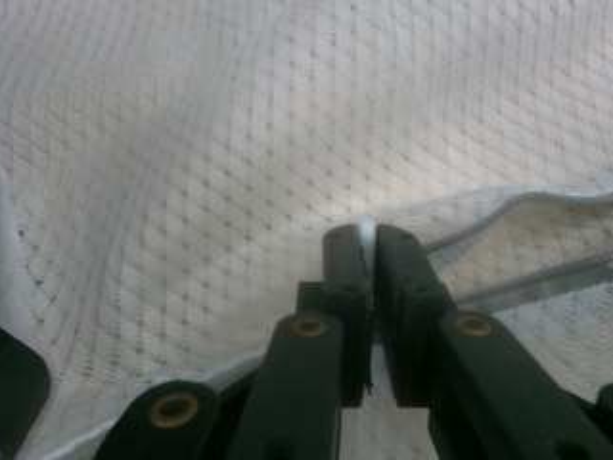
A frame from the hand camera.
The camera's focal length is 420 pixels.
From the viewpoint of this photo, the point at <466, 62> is 13.5cm away.
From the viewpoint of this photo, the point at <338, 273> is 8.0cm away.
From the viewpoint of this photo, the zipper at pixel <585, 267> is 9.8cm away.
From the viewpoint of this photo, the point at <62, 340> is 13.1cm away.
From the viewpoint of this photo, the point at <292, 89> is 14.0cm away.
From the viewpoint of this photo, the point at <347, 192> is 13.2cm away.
